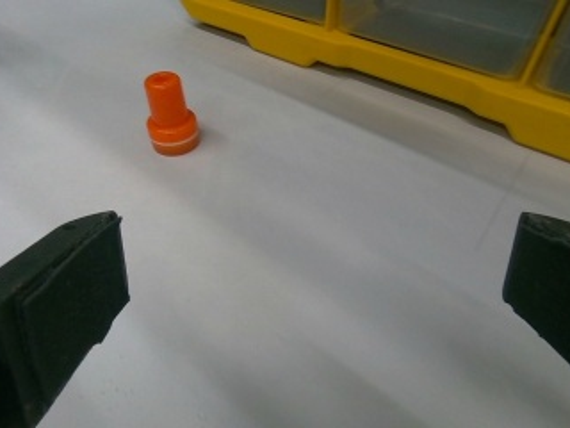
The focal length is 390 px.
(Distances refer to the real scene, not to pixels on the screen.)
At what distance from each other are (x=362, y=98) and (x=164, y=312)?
0.175 metres

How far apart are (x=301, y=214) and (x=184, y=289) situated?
6.1 centimetres

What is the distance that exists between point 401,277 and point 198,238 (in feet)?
0.278

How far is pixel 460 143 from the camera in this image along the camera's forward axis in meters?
0.211

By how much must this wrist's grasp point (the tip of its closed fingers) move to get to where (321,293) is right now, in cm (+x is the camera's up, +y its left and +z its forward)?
(-2.4, -0.6, 3.4)

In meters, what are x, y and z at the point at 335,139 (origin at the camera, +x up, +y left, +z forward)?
(0.041, -0.028, 0.214)

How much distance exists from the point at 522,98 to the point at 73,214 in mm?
224

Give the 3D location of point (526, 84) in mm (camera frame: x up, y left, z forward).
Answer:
(66, -123, 197)

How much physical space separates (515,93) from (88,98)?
0.246m

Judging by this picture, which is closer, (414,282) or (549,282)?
(549,282)

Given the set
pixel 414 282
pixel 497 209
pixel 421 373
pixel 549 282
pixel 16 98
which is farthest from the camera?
pixel 16 98

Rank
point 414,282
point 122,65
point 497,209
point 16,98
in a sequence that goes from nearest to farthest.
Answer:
1. point 414,282
2. point 497,209
3. point 16,98
4. point 122,65

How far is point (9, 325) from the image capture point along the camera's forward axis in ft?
0.176

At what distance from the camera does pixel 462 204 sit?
0.587 feet

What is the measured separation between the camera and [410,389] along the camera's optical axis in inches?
4.82

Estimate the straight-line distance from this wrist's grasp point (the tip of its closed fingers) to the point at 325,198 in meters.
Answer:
0.071

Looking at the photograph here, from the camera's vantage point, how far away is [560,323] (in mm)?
77

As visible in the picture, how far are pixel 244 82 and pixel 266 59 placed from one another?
0.119ft

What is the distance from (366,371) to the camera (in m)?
0.126

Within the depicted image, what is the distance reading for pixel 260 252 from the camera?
0.160 m

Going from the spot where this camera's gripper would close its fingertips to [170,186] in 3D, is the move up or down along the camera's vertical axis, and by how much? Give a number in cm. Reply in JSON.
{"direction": "up", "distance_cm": 2.0}

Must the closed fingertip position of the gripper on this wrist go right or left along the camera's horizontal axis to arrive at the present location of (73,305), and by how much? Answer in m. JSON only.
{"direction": "left", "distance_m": 0.045}

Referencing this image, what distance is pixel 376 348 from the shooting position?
13.2 cm

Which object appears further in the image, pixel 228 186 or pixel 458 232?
pixel 228 186

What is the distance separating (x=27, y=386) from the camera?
0.056 m

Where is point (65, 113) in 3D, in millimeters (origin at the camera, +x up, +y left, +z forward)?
(61, 133, 231)

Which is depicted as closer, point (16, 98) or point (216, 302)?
point (216, 302)
